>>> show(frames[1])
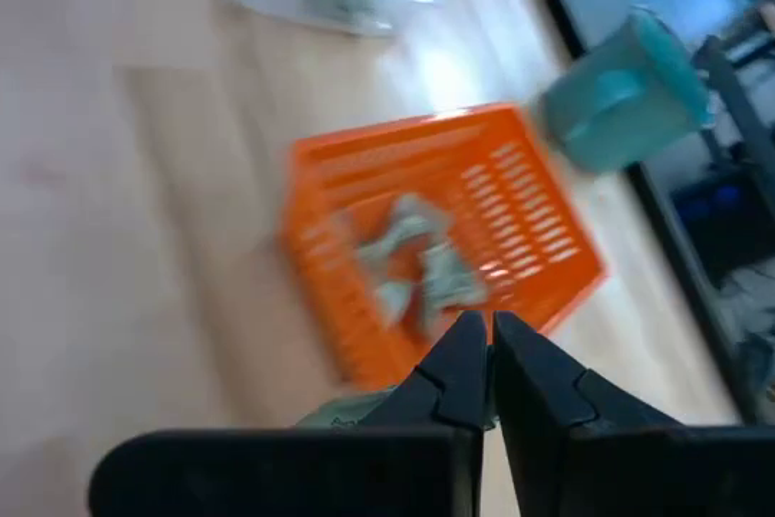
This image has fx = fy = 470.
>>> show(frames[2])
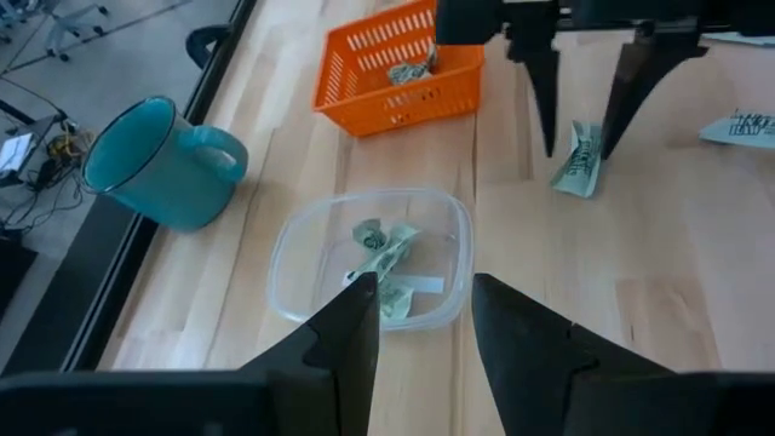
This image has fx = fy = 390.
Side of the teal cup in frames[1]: right.
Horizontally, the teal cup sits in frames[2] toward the left.
